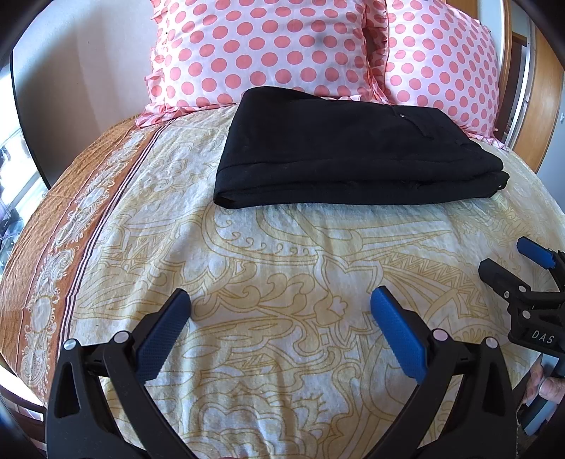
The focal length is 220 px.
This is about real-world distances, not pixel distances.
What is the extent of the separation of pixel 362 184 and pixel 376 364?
0.117 m

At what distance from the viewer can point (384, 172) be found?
0.473 ft

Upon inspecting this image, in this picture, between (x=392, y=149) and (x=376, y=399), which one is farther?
(x=392, y=149)

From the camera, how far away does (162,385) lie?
77mm

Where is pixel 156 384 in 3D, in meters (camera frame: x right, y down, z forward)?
(-0.064, 0.079, 0.076)

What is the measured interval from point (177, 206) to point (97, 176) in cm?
18.5

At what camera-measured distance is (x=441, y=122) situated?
0.779 ft

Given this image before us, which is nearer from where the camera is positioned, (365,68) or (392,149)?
(392,149)

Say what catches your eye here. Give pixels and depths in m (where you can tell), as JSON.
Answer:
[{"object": "yellow patterned bedsheet", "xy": [282, 247], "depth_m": 0.135}, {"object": "black pants", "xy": [346, 155]}]

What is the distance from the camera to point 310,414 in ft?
0.236

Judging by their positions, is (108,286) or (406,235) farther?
(406,235)

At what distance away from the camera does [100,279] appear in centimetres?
11.3

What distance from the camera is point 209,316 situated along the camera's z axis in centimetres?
10.4

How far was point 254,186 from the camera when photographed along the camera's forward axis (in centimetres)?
14.3

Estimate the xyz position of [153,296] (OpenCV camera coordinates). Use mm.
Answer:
(-77, 39, 109)

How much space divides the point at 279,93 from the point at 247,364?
315 millimetres

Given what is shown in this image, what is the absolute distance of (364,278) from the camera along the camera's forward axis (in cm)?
12.0

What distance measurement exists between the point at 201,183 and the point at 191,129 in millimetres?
149
